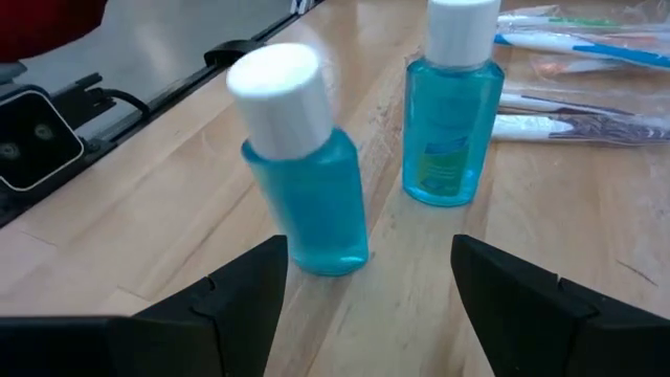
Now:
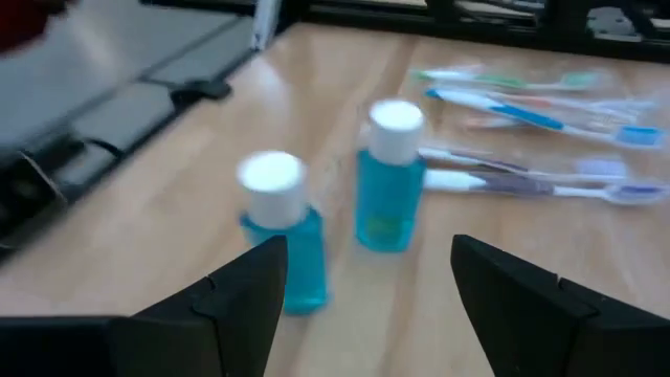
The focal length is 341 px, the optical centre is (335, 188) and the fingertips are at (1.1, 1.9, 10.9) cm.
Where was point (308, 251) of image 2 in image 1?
[336, 194]
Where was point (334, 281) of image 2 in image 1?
[376, 238]
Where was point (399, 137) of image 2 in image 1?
[465, 18]
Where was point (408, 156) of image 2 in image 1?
[478, 53]
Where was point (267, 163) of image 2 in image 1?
[269, 56]
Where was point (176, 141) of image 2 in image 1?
[207, 95]
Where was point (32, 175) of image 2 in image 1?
[51, 117]
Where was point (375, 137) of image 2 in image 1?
[432, 32]
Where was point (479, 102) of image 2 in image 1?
[559, 42]
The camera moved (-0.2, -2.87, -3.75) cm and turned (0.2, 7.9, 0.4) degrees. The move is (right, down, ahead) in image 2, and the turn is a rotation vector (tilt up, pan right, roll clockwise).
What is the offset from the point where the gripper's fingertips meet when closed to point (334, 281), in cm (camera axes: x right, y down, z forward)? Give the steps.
Same point in image 1: (376, 238)
Lens distortion: small
Without the rotation = (376, 238) rotated by (-0.2, -7.9, -0.4) degrees = (329, 239)
Parallax in y = 239 - 281 = -42 px
Pixels from centre = 239 - 188 = 51 px
Depth = (focal length * move down - pixels from centre * move ahead) / parallax = (341 * (-2.87) - 51 * (-3.75)) / (-42) = (-978.67 - (-191.25)) / (-42) = -787.42 / (-42) = 18.7 cm
Right of the camera = (x - centre x) * depth / focal length = (334 - 335) * 18.7 / 341 = -0.1 cm
Down from the camera = (y - centre y) * depth / focal length = (281 - 188) * 18.7 / 341 = 5.1 cm
From the fingertips = (right, down, depth) - fingertips = (-0.1, 5.1, 18.7) - (1.1, 1.9, 10.9) = (-1.2, 3.2, 7.8) cm
Would the fingertips close on that exact spot? no
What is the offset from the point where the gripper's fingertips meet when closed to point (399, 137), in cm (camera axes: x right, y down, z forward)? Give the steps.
Same point in image 1: (465, 18)
Lens distortion: small
Without the rotation = (465, 18) rotated by (-0.2, -7.9, -0.4) degrees = (412, 26)
Parallax in y = 26 - 137 = -111 px
Pixels from centre = 26 - 188 = -162 px
Depth = (focal length * move down - pixels from centre * move ahead) / parallax = (341 * (-2.87) - (-162) * (-3.75)) / (-111) = (-978.67 - 607.5) / (-111) = -1586.17 / (-111) = 14.3 cm
Right of the camera = (x - centre x) * depth / focal length = (399 - 335) * 14.3 / 341 = 2.7 cm
Down from the camera = (y - centre y) * depth / focal length = (137 - 188) * 14.3 / 341 = -2.1 cm
From the fingertips = (right, down, depth) - fingertips = (2.7, -2.1, 14.3) - (1.1, 1.9, 10.9) = (1.6, -4.0, 3.4) cm
Would the fingertips close on that exact spot? no
